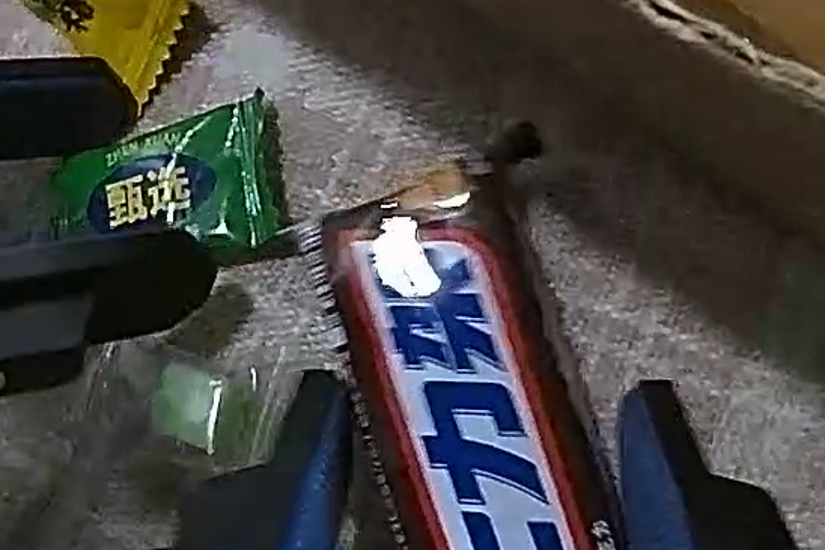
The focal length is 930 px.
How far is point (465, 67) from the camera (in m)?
0.14
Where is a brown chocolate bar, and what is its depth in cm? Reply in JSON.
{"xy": [482, 449], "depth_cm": 10.8}
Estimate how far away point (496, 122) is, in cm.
14.1
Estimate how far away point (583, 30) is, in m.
0.10
